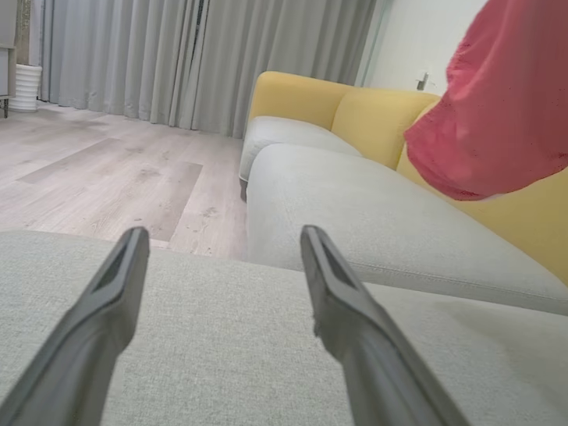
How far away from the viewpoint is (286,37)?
3505 mm

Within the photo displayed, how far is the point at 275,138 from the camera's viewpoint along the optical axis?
1.821 meters

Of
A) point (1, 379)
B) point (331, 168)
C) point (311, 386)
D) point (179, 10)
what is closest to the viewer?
point (1, 379)

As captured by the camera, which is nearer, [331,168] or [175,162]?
[331,168]

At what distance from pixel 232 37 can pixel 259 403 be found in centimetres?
365.7

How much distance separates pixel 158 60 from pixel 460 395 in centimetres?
370.0

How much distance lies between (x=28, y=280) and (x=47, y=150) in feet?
6.506

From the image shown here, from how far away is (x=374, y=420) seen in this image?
6.4cm

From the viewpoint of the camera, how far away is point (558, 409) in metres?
0.335

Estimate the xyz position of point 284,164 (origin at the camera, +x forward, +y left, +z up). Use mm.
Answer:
(1245, 1, 157)

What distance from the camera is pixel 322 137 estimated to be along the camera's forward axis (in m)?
2.138

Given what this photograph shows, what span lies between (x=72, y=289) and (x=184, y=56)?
3.538m

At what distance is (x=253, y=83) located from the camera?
3.585m

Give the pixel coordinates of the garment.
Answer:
[517, 90]

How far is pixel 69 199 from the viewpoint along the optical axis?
141.0 cm

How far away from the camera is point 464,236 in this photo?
0.846 metres

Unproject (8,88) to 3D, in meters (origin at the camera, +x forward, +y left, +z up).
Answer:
(2.349, 1.896, 0.869)
